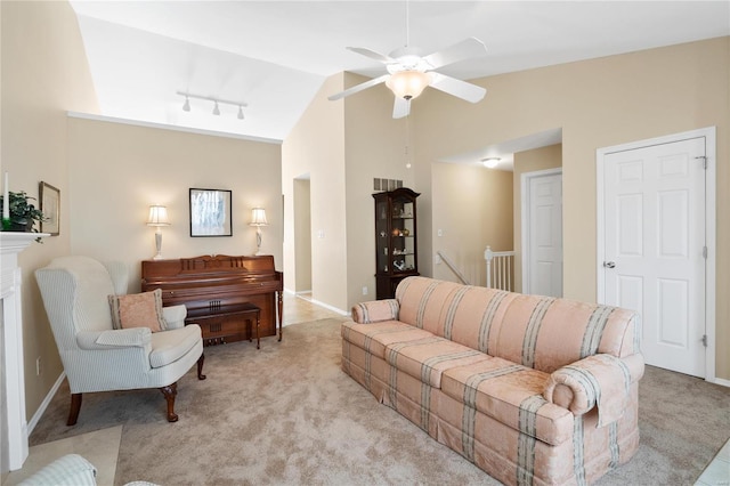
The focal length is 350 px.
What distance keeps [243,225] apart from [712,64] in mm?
4695

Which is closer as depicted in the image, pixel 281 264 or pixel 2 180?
pixel 2 180

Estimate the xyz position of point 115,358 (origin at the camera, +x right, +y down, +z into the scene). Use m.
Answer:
(-1.62, 0.75, 2.30)

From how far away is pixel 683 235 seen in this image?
117 inches

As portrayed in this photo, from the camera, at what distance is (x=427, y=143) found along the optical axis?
545 cm

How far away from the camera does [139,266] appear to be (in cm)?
383

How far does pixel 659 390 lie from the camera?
106 inches

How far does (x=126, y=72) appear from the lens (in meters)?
4.81

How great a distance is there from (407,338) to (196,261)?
103 inches

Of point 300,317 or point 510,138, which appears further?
point 300,317

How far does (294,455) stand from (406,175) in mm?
4522

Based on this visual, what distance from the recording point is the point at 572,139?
3664 mm

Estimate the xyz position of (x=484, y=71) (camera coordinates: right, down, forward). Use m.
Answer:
(1.42, -2.04, 4.20)

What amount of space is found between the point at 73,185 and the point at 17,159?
148 centimetres

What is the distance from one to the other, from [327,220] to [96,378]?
3734mm

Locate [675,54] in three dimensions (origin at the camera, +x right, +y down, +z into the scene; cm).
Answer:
(260, -158, 295)

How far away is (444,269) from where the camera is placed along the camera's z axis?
217 inches

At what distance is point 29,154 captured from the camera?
243 cm

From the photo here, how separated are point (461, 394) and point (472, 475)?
38 cm

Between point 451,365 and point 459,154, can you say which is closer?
point 451,365

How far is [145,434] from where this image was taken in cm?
221

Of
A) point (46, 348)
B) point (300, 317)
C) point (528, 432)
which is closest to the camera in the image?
point (528, 432)

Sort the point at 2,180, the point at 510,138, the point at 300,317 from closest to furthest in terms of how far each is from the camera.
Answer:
1. the point at 2,180
2. the point at 510,138
3. the point at 300,317
